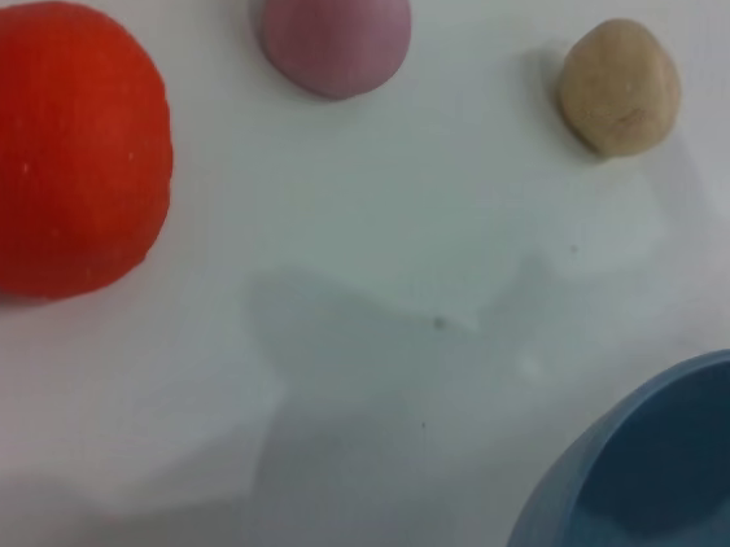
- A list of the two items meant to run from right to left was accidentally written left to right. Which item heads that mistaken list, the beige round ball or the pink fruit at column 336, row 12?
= the pink fruit
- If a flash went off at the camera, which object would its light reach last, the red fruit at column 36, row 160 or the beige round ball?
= the beige round ball
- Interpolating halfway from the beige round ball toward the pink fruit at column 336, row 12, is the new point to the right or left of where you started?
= left
